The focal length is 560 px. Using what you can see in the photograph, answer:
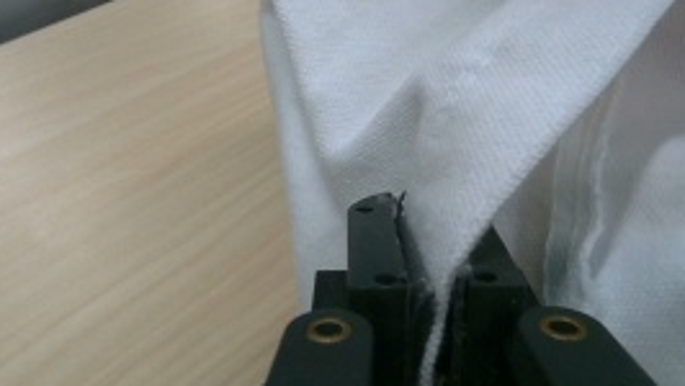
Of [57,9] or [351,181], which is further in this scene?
[57,9]

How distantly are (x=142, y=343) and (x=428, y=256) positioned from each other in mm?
165

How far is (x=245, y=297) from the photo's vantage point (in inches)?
9.21

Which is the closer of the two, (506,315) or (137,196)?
(506,315)

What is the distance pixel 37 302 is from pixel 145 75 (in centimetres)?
16.7

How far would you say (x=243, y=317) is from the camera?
0.227 m

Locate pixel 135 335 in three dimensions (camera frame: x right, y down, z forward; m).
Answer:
(-0.082, 0.057, 0.223)

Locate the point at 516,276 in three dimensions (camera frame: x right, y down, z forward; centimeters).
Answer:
(2.5, 1.2, 7.9)

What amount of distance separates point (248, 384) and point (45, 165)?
17.5cm

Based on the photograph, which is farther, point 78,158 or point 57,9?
point 57,9

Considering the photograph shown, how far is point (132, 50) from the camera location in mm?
376

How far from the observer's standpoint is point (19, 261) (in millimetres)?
254

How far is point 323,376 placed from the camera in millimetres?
63

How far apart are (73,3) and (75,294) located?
1.926 metres

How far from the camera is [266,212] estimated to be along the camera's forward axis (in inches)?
10.54

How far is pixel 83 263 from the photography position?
0.821ft

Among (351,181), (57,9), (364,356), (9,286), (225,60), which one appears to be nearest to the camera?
(364,356)

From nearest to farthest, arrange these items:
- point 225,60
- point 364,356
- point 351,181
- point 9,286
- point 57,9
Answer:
point 364,356 → point 351,181 → point 9,286 → point 225,60 → point 57,9

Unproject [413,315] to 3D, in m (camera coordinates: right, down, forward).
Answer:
(0.011, 0.019, 0.084)

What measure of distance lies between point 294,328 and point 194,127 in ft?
0.855

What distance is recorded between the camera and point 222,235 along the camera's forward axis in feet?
0.849

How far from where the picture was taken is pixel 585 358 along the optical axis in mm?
64
